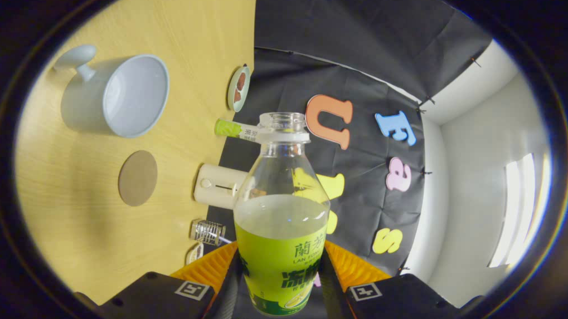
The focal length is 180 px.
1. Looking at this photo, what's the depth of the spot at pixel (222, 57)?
0.513 m.
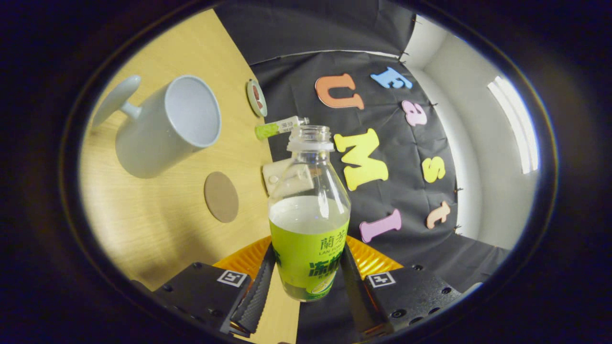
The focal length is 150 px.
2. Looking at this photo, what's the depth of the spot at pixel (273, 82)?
0.803 m.
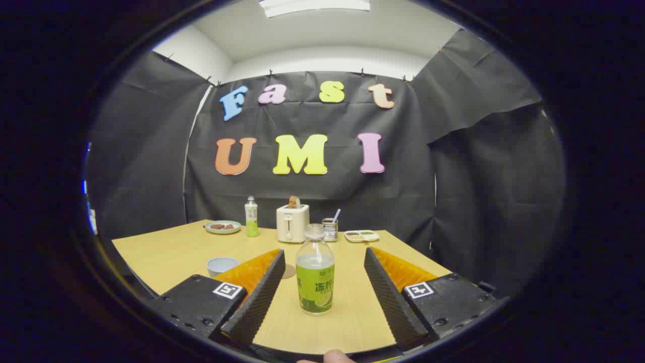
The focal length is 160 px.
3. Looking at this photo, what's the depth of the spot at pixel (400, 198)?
0.916 m.
